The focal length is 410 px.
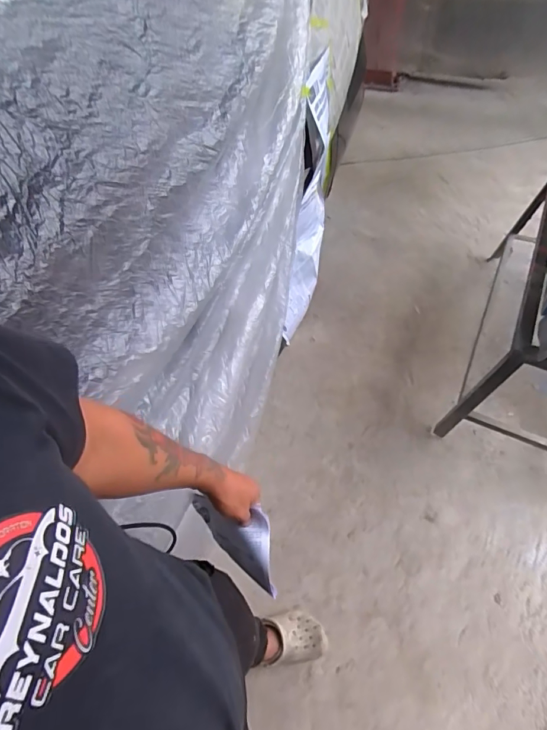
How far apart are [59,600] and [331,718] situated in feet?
3.857

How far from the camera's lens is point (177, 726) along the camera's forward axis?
0.259 metres

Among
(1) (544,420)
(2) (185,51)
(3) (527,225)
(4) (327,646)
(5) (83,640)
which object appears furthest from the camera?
(3) (527,225)

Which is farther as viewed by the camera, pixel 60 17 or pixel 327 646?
pixel 327 646

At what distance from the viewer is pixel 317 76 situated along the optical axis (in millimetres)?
956

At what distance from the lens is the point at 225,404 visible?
773 mm

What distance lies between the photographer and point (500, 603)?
3.887 ft

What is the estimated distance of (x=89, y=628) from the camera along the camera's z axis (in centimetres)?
20.1

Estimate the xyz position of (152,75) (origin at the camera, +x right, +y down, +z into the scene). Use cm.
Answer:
(-16.2, -39.0, 53.7)

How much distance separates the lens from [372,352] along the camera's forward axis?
170.1 cm

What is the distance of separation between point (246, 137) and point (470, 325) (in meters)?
1.334

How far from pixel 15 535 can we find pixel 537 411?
1761 millimetres

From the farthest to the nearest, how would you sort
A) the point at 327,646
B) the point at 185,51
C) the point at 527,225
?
the point at 527,225 > the point at 327,646 > the point at 185,51

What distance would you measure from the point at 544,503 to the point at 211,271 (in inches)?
50.93

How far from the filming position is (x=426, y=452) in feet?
4.775

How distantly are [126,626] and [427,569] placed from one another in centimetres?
120.9

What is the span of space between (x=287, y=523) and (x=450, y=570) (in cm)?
48.8

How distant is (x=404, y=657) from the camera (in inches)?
44.08

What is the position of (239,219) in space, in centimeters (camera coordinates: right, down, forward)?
(-5.8, -25.3, 70.5)

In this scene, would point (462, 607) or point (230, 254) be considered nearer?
point (230, 254)

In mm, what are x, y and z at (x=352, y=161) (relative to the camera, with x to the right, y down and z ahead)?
(472, -1222, 2415)

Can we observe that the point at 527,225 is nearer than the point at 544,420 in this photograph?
No

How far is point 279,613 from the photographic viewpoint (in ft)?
3.899
